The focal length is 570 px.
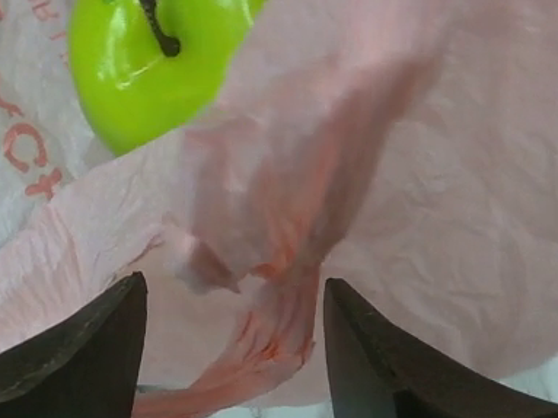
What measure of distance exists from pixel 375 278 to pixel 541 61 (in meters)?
0.09

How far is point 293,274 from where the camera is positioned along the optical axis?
0.14 meters

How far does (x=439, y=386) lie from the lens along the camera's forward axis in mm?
80

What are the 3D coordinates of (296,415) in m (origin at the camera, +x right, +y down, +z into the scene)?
(0.007, 0.085, 0.231)

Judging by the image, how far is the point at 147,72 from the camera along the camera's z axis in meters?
0.15

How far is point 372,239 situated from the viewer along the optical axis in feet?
0.63

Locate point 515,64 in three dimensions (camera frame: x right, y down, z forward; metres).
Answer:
(0.075, -0.046, 0.183)

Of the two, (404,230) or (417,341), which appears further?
(404,230)

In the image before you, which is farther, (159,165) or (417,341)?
(159,165)

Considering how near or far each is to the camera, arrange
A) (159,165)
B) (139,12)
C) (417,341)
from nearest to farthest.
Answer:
(417,341) → (159,165) → (139,12)

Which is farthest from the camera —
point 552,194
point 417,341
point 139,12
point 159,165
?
point 552,194

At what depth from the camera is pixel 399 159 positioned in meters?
0.19

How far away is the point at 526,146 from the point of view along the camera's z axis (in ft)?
0.60

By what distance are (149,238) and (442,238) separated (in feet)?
0.35

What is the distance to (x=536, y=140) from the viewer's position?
182 millimetres

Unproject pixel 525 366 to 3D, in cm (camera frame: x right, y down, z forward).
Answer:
(8.6, 5.5, 19.9)

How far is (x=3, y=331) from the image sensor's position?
126 mm

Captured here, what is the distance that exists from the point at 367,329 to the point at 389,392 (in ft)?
0.09

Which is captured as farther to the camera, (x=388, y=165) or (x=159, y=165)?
(x=388, y=165)

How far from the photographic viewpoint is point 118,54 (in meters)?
0.15

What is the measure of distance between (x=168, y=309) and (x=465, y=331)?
108mm

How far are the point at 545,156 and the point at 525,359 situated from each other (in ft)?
0.23

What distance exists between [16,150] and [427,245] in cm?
13.2
